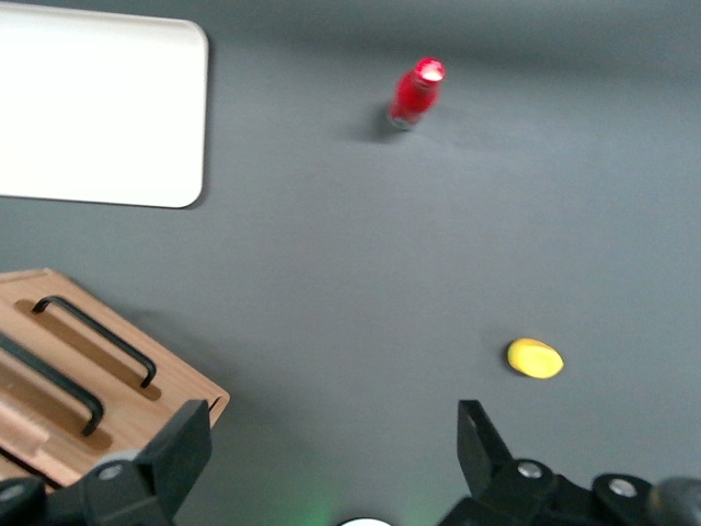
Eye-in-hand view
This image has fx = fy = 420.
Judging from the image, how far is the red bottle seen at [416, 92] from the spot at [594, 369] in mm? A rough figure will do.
537mm
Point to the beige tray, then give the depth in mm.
[100, 110], 622mm
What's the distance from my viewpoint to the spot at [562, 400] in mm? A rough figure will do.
700mm
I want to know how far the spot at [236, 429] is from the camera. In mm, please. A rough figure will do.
683mm
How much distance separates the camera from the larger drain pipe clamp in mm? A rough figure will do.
no larger drain pipe clamp in this image
